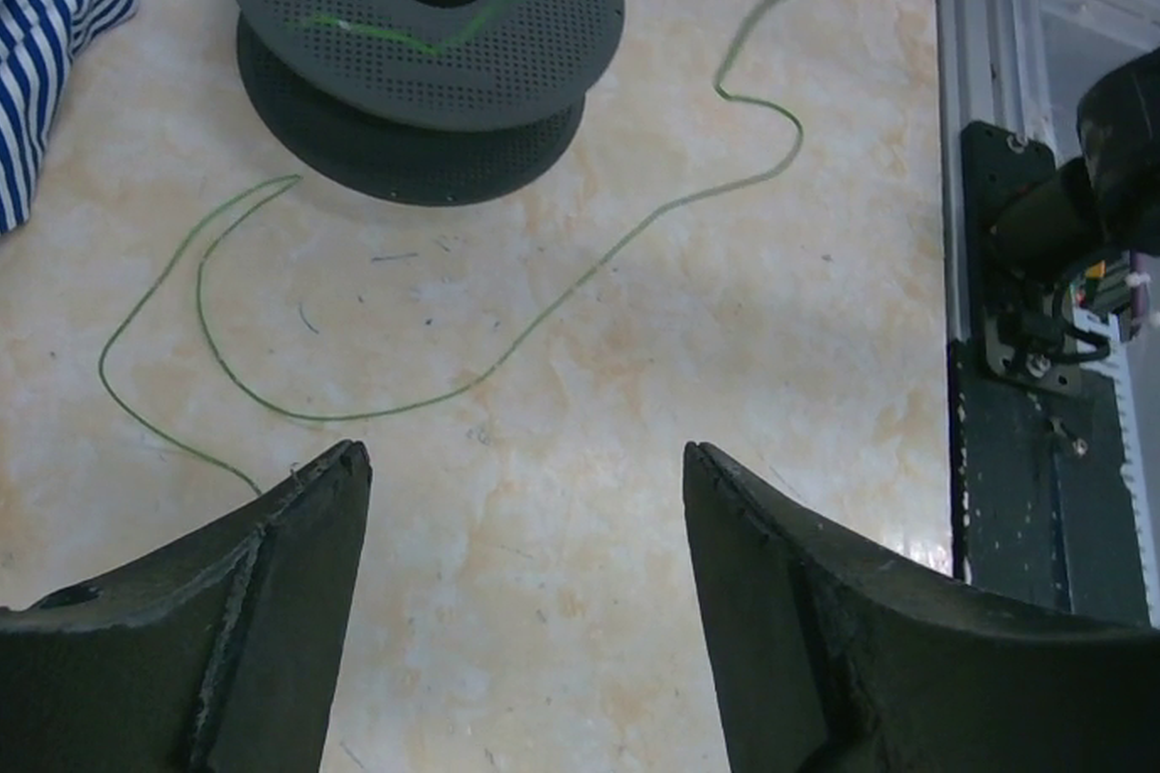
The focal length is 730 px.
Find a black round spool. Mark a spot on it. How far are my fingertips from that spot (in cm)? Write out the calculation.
Where the fingertips would meet: pixel (524, 462), depth ≈ 14.9 cm
Black round spool: pixel (420, 64), depth ≈ 33.5 cm
Ahead = object depth − fingertip depth = 33.5 − 14.9 = 18.6 cm
Right of the fingertips ≈ -4.8 cm
Down from the fingertips ≈ -15.9 cm
Distance = √(ahead² + right² + down²) = √(18.6² + (-4.8)² + (-15.9)²) = 24.9 cm
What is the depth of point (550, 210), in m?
0.407
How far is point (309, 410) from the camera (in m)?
0.335
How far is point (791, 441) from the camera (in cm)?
39.3
